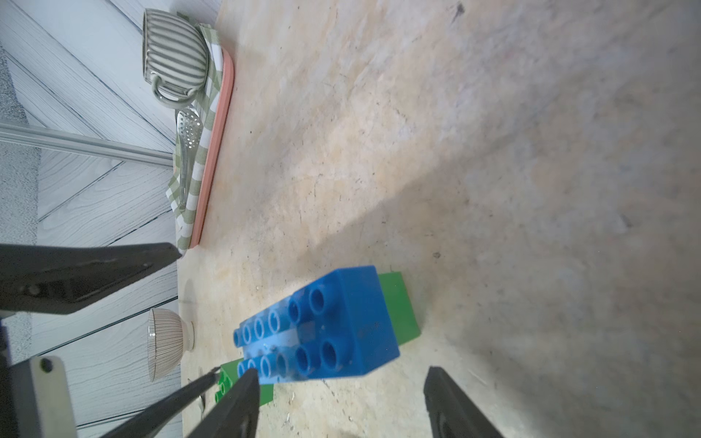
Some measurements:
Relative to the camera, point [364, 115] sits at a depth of 6.0 in.
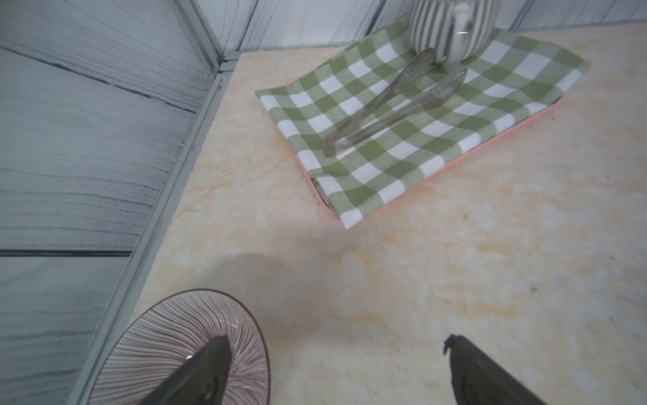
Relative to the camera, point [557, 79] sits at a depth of 9.7 in.
